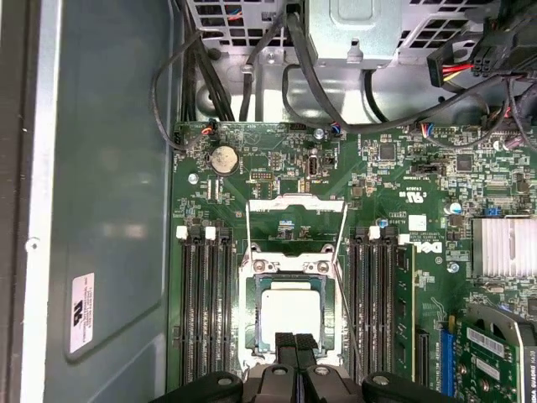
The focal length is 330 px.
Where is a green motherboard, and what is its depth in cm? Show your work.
Location: (388, 201)
Edge pixels: (170, 254), (487, 266)
Size in pixels = sqrt((487 - 170)^2 + (266 - 254)^2) = 317 px
True size ≈ 22.9 cm
Depth = focal length * true size / size in pixels = 330 * 22.9 / 317 = 23.8 cm
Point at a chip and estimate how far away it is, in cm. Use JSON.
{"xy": [387, 151], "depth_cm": 25.0}
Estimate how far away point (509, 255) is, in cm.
23.6
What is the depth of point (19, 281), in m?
0.100
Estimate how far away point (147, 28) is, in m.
0.202
